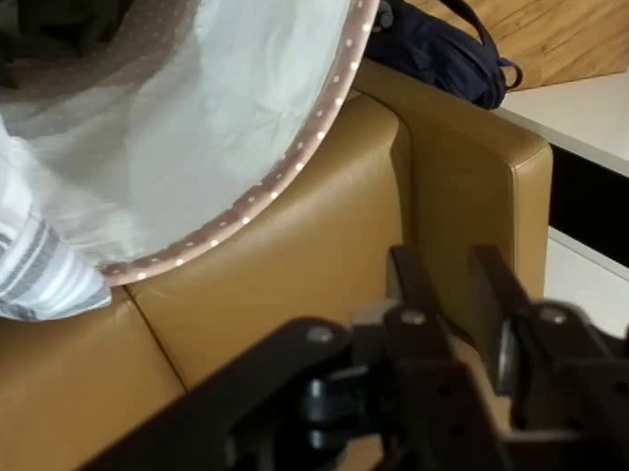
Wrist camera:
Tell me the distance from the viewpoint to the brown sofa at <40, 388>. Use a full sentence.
The distance from the camera to the brown sofa at <40, 388> is 93.5 cm.
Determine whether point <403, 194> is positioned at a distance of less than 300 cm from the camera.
yep
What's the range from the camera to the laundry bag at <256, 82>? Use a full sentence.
The camera is separated from the laundry bag at <256, 82> by 47.7 cm.
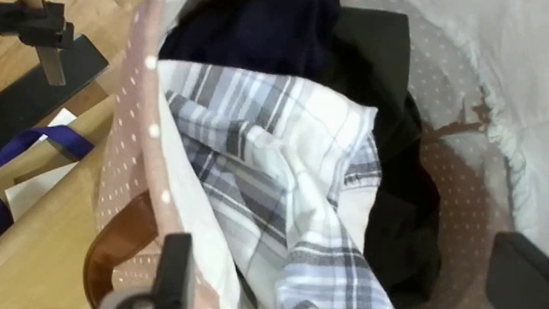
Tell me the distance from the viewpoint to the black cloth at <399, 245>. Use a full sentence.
The distance from the camera to the black cloth at <399, 245> is 52.0 cm.
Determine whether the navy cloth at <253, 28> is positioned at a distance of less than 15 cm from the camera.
nope
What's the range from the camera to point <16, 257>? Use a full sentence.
The camera is separated from point <16, 257> by 60.4 cm.
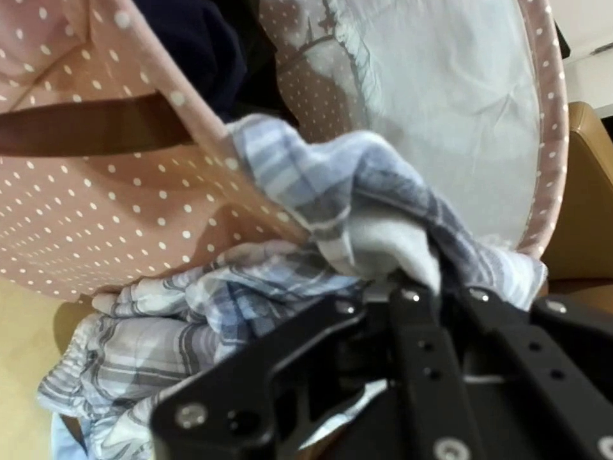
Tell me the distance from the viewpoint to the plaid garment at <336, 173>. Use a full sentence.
The distance from the camera to the plaid garment at <336, 173> is 12.6 cm.
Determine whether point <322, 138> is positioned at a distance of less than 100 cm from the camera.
yep
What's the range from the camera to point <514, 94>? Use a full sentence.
The camera is separated from point <514, 94> by 35.1 cm.
